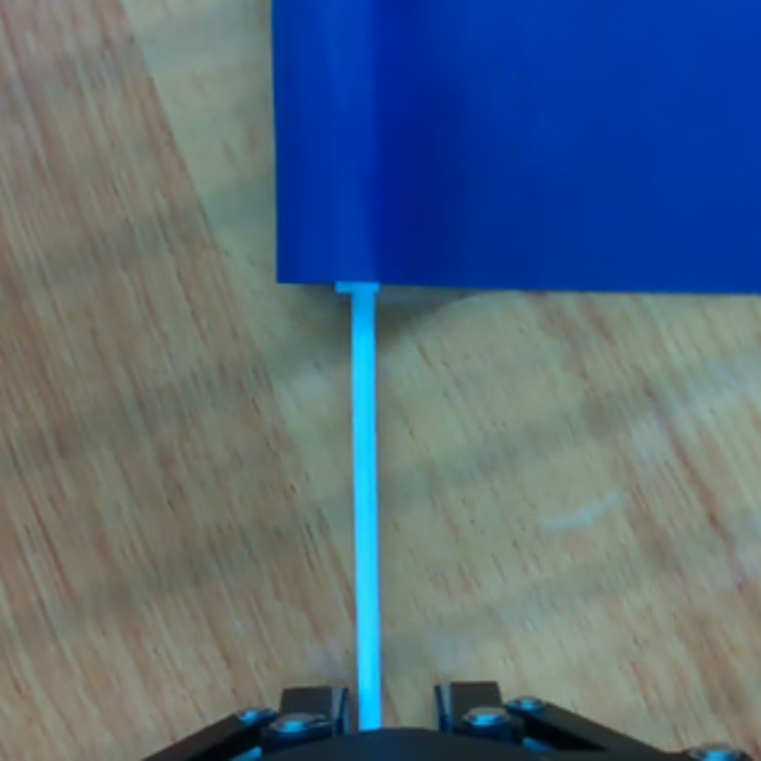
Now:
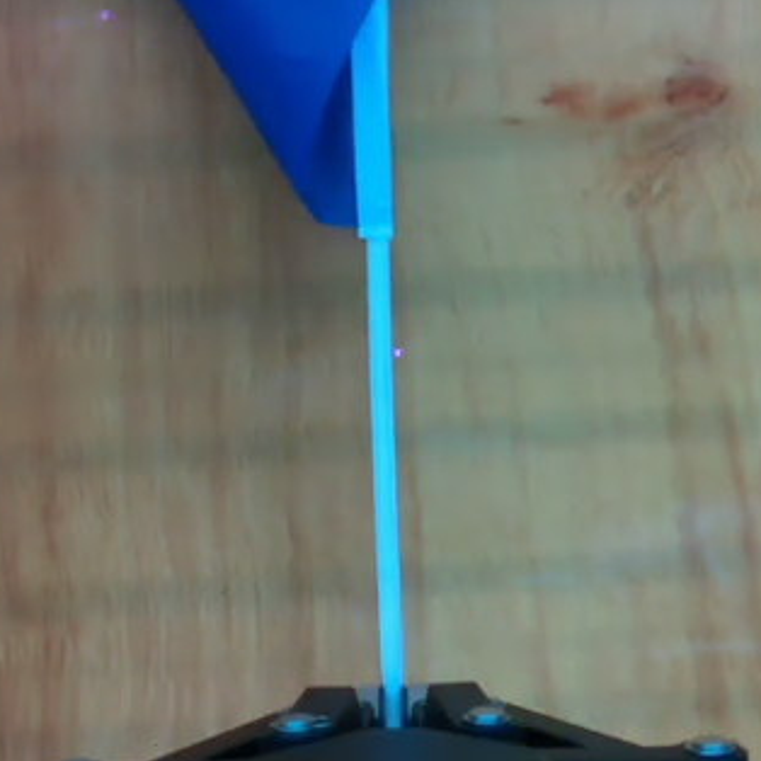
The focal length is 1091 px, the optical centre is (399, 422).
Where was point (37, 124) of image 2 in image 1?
out of view
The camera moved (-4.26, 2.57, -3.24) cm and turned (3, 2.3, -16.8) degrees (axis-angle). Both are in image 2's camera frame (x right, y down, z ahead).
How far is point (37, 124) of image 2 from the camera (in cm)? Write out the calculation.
Same point in image 1: out of view, so can't triangulate
Depth by eye ~ 29.0 cm
